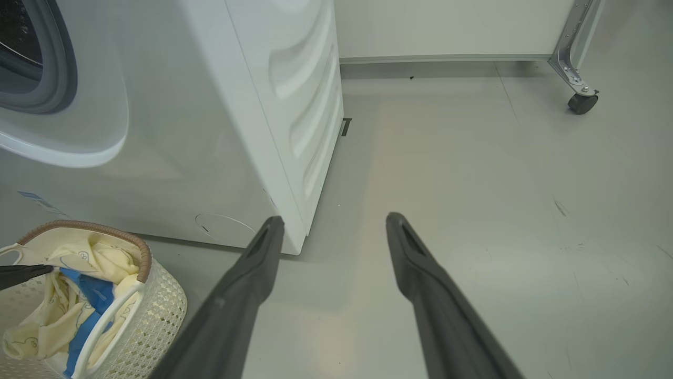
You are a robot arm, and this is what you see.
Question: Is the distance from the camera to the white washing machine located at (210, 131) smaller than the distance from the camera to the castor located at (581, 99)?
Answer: Yes

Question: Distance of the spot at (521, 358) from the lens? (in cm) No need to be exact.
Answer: Roughly 34 centimetres

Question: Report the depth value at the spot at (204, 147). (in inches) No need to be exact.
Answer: Roughly 11 inches

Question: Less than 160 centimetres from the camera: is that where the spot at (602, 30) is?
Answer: Yes

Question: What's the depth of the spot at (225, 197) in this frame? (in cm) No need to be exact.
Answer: Roughly 34 centimetres

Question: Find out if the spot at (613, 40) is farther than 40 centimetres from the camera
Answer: Yes

